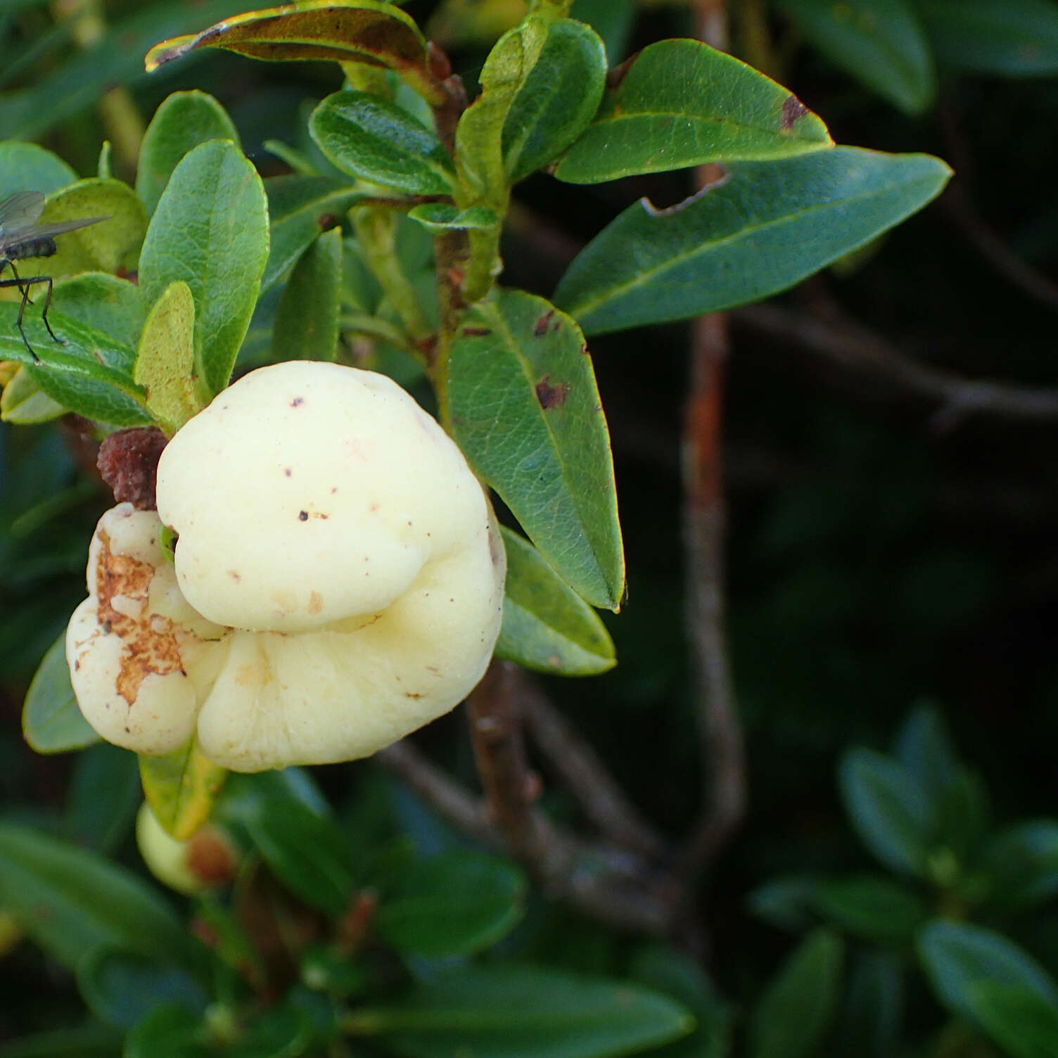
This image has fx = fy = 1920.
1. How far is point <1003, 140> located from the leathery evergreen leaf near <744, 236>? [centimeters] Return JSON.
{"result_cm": 8.6}
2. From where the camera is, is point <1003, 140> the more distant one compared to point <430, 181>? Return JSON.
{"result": true}
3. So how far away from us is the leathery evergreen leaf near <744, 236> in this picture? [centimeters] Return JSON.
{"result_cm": 9.0}
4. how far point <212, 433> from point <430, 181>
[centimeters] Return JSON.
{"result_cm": 1.7}
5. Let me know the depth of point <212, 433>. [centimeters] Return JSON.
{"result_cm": 7.4}
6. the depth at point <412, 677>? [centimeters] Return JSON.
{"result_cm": 7.8}
